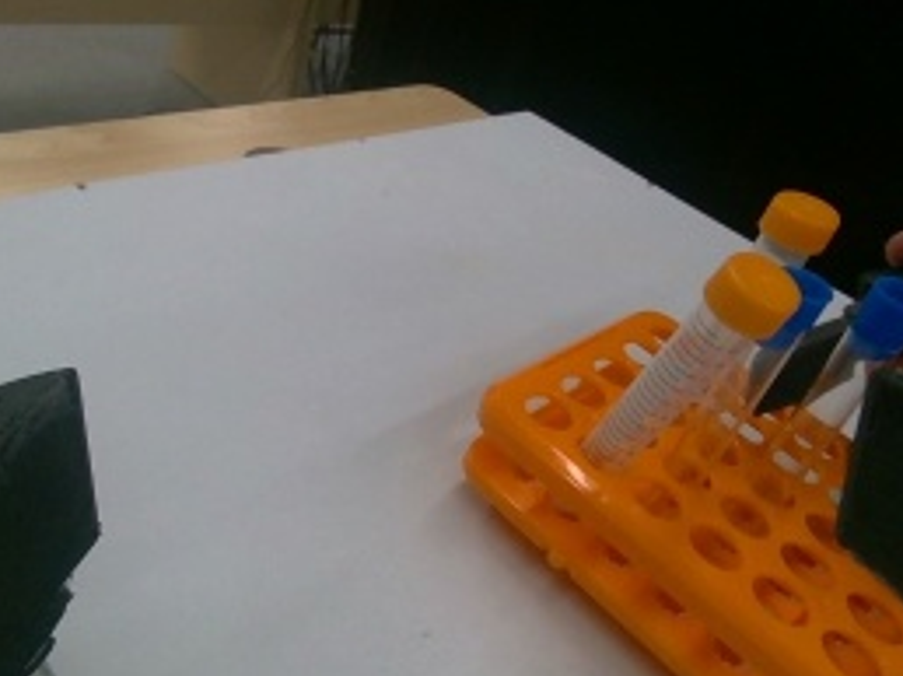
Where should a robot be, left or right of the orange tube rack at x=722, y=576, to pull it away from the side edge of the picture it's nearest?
left
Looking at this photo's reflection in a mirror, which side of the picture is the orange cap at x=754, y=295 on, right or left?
left
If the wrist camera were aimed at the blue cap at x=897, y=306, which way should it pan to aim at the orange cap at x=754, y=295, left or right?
left
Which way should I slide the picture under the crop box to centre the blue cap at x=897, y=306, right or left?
left
